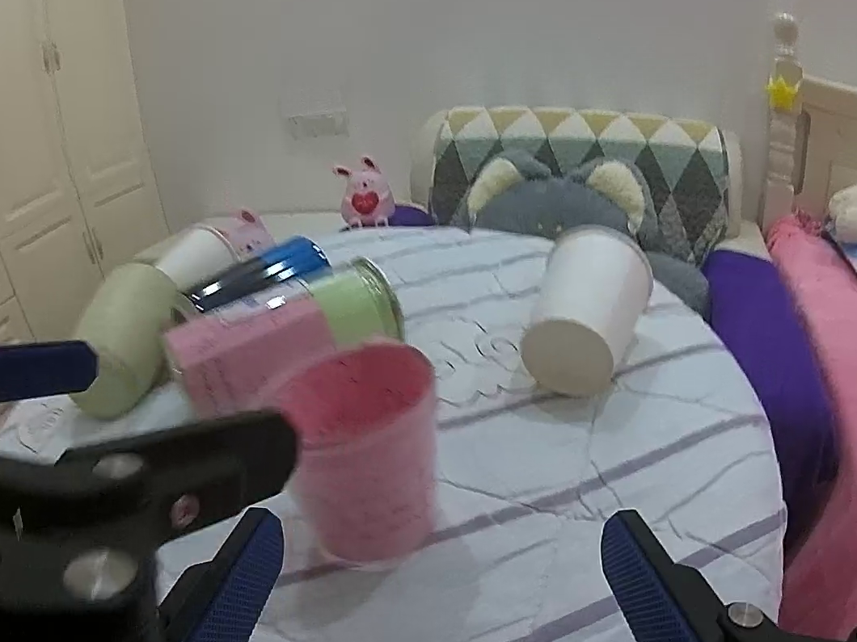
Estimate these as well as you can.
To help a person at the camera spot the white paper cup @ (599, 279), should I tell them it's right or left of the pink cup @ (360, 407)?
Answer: Right
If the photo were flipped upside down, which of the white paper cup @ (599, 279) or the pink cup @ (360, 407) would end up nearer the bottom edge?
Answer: The white paper cup
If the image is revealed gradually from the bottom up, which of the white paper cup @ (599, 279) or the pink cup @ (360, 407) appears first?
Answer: The pink cup
